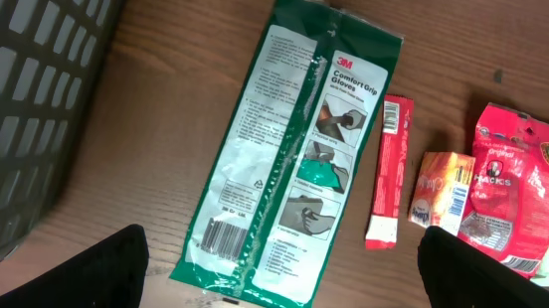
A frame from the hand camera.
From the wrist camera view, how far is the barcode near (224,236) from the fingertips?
22.1 cm
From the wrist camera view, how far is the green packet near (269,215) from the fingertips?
21.5 cm
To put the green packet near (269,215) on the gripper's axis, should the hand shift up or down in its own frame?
down
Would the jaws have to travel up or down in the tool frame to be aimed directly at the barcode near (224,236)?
down
